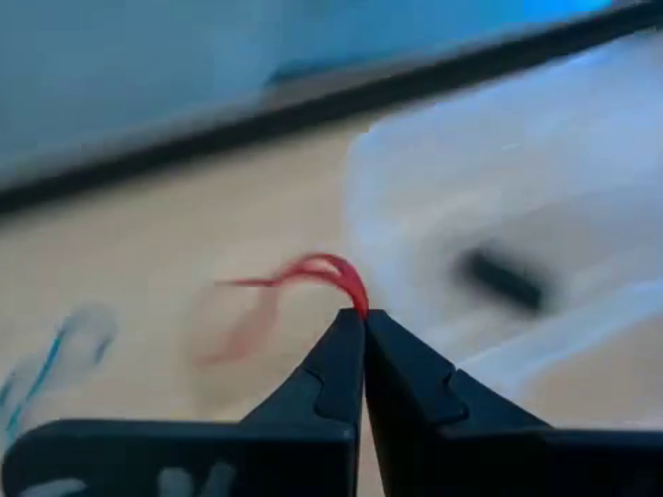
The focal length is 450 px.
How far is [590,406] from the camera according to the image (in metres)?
0.282

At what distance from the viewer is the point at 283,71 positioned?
320 mm

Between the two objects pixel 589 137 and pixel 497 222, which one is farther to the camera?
pixel 589 137

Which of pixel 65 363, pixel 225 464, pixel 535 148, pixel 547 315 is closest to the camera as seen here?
pixel 225 464

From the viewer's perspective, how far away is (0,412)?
0.232 m

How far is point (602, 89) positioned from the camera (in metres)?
0.359

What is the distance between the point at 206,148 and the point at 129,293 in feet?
0.348

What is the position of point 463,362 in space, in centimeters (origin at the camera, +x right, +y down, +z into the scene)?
(8.0, 7.0, 27.8)

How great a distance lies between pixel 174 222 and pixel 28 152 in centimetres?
11.2

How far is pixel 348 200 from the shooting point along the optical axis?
29.9 cm

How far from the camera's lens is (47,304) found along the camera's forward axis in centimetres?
25.2

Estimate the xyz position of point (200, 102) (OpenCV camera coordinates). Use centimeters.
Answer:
(-9.1, -10.1, 30.6)

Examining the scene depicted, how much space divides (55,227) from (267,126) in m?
0.149

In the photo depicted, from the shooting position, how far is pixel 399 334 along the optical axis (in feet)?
0.295

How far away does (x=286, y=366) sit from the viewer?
26.3 centimetres

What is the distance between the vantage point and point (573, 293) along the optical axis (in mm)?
303

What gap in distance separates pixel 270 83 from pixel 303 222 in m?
0.107

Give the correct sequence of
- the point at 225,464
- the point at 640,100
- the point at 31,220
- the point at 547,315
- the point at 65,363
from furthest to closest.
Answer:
the point at 640,100
the point at 547,315
the point at 31,220
the point at 65,363
the point at 225,464

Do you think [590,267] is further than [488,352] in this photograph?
Yes

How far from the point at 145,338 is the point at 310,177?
145 millimetres

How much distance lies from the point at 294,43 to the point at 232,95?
6.3cm

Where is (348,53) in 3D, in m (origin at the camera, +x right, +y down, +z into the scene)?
(0.012, -0.144, 0.330)

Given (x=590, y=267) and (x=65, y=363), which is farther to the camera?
(x=590, y=267)
